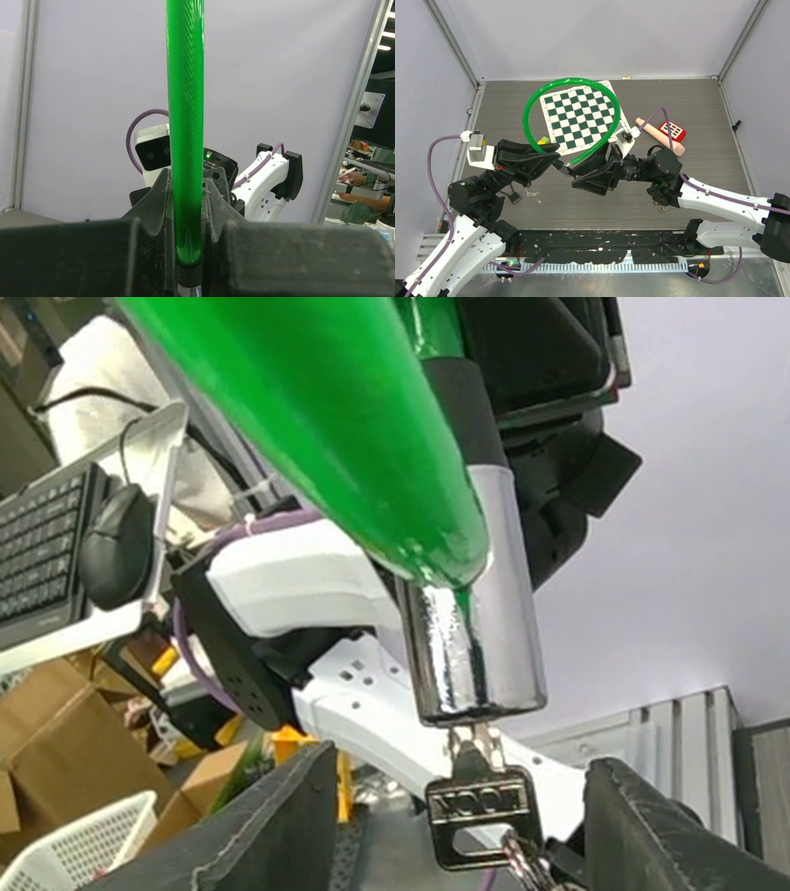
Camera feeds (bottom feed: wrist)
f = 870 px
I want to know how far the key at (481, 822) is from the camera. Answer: 13.9 cm
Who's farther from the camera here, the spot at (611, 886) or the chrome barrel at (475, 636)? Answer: the chrome barrel at (475, 636)
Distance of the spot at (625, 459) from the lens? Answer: 30.5 cm
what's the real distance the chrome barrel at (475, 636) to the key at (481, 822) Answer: 3.3 cm
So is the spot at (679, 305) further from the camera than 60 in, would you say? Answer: no
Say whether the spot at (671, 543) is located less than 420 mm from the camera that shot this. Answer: no
